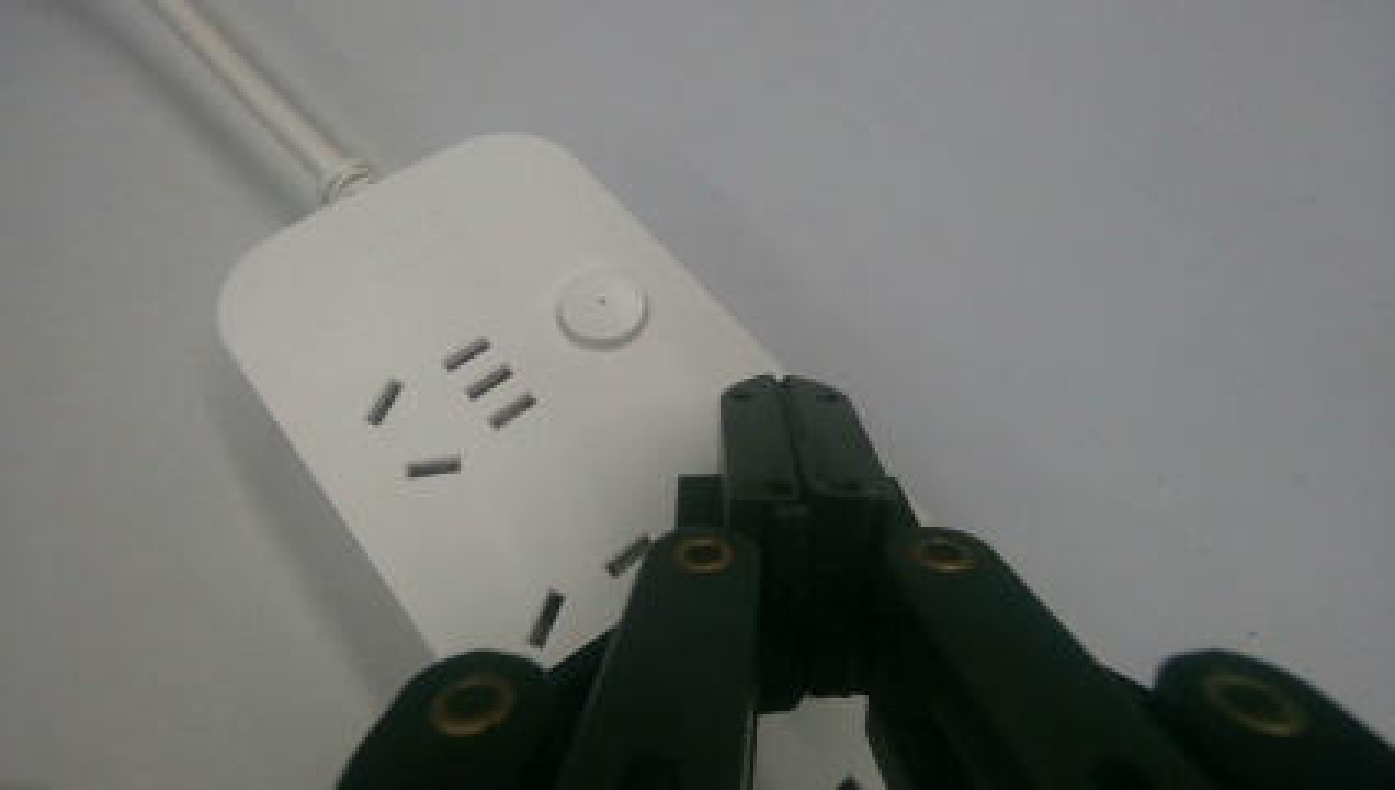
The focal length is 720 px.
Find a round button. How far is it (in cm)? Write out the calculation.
Position in the image: (600, 307)
Endpoints: (557, 307), (646, 307)
Size in pixels = 646 − 557 = 89 px
Real size ≈ 1.4 cm
Depth = focal length × real size ÷ size in pixels = 720 × 1.4 ÷ 89 = 11.3 cm
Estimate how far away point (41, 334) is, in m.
0.141
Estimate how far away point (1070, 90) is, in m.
0.202
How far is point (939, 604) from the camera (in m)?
0.063
